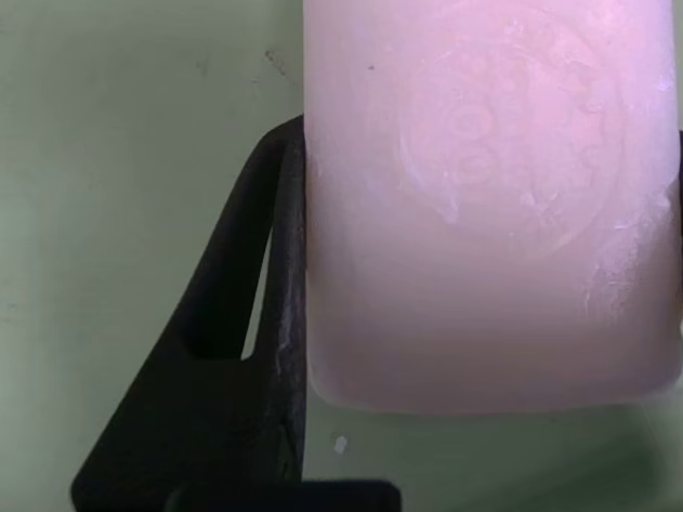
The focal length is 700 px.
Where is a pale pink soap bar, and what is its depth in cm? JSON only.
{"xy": [493, 96], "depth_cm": 11.3}
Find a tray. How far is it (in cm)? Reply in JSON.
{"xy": [22, 48], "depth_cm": 14.1}
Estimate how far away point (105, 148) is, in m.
0.139
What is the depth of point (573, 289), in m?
0.112
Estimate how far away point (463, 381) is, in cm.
11.4
